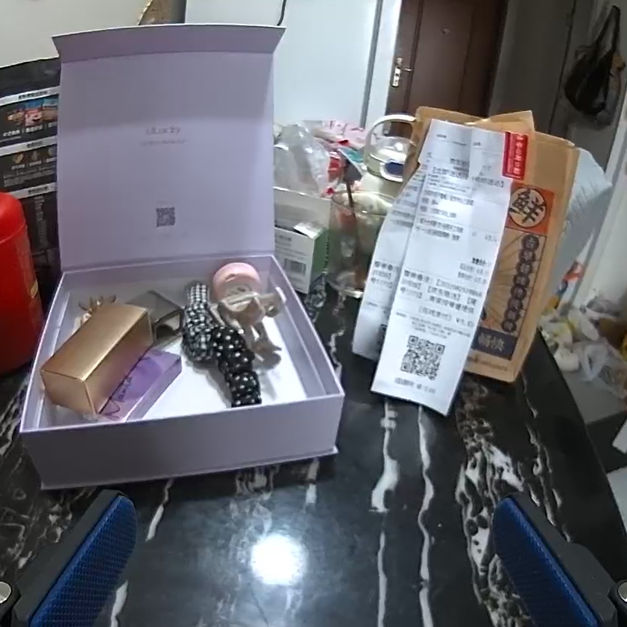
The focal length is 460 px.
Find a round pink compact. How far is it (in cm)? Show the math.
Position in the image: (235, 279)
Edge pixels: (211, 285), (257, 273)
Size in pixels = √((257 - 211)² + (285 - 273)²) = 48 px
Physical size ≈ 4.8 cm
Distance = focal length × physical size / size in pixels = 460 × 4.8 / 48 = 46.0 cm
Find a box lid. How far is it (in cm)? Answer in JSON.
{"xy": [165, 110], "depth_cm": 39.2}
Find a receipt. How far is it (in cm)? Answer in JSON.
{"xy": [450, 255], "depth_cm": 37.2}
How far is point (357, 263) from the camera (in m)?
0.56
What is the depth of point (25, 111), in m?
0.35
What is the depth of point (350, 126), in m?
0.95
